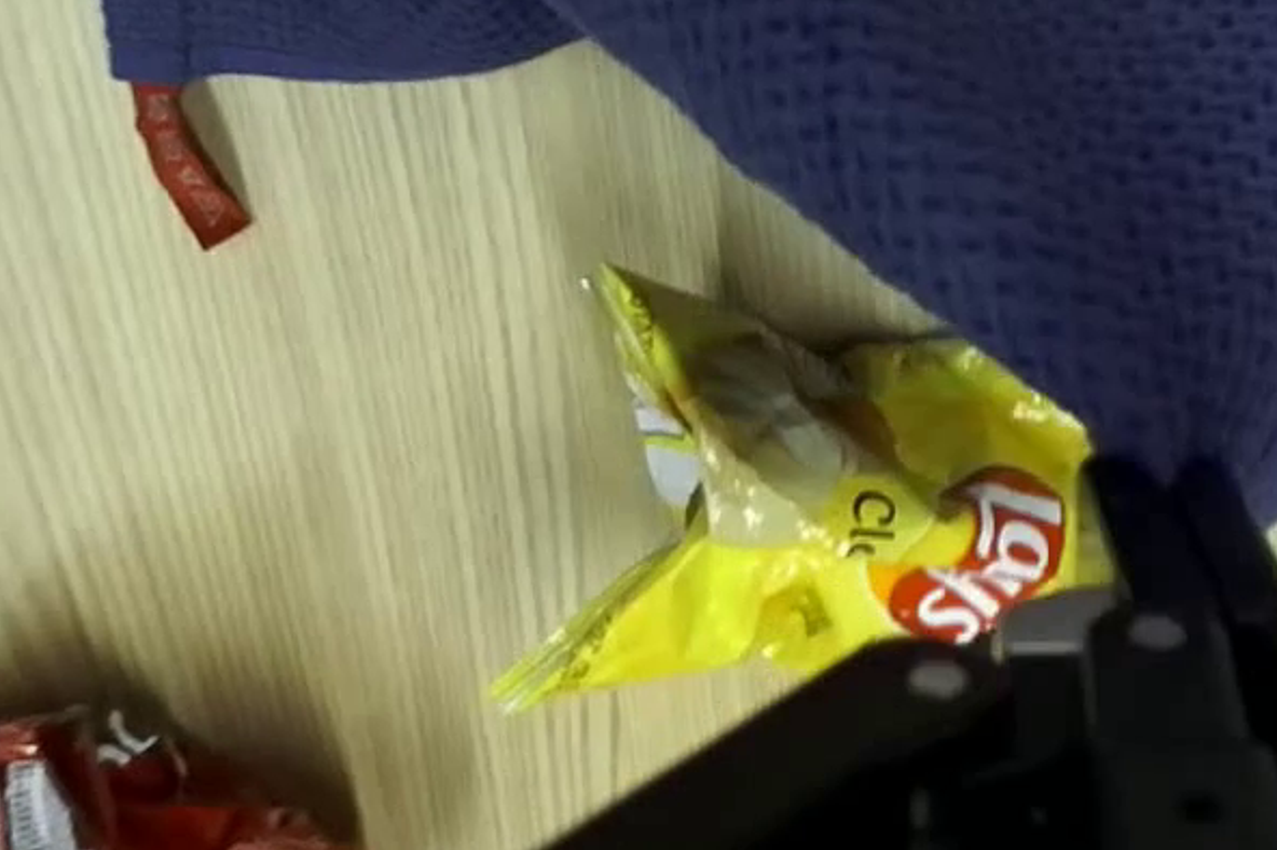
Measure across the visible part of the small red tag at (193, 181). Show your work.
Actual span ≈ 3.9 cm
Edges: (139, 85), (226, 238)
Span in pixels = sqrt((226 - 139)^2 + (238 - 85)^2) = 176 px
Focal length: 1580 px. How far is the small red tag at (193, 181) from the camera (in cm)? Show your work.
Depth = focal length * actual span / span in pixels = 1580 * 3.9 / 176 = 35.0 cm
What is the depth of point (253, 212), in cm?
38.1
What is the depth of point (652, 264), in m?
0.395
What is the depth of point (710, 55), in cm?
17.4
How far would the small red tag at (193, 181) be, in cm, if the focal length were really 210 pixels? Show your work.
Depth = focal length * actual span / span in pixels = 210 * 3.9 / 176 = 4.7 cm
